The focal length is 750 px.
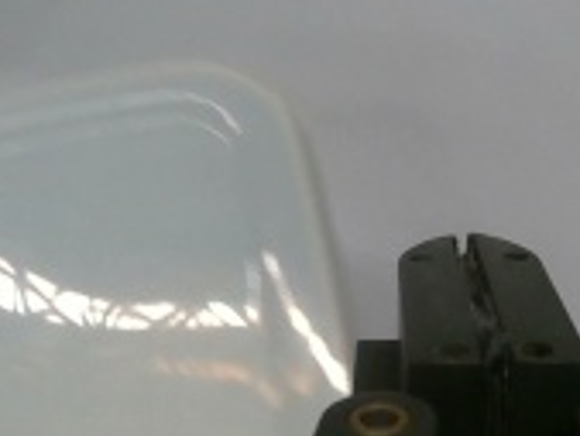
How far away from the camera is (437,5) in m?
0.243

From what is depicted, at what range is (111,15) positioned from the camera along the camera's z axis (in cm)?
26.2

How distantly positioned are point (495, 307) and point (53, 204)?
0.167 metres

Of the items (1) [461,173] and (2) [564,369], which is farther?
(1) [461,173]

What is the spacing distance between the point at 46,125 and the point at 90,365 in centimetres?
8.1

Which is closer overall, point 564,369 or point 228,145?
point 564,369

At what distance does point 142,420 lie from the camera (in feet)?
0.629

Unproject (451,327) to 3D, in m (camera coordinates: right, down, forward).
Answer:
(0.019, 0.013, 0.085)

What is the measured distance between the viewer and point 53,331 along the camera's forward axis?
0.682 ft

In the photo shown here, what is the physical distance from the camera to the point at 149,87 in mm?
245

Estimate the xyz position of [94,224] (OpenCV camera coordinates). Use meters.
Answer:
(-0.054, 0.002, 0.221)

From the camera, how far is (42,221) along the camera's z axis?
225 mm

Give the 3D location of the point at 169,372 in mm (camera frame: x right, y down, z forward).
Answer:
(-30, 40, 196)

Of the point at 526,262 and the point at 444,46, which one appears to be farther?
the point at 444,46

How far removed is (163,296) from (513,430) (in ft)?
0.467

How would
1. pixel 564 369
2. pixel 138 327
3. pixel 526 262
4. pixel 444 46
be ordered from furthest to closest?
pixel 444 46 → pixel 138 327 → pixel 526 262 → pixel 564 369

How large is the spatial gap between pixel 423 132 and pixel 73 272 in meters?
0.107

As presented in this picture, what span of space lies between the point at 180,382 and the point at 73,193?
6.8cm

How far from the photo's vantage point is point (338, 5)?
0.249m

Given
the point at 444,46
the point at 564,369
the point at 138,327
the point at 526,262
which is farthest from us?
the point at 444,46

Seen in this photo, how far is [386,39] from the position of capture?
0.787 ft

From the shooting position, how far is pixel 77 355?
0.203 metres

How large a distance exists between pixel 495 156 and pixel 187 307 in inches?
3.84
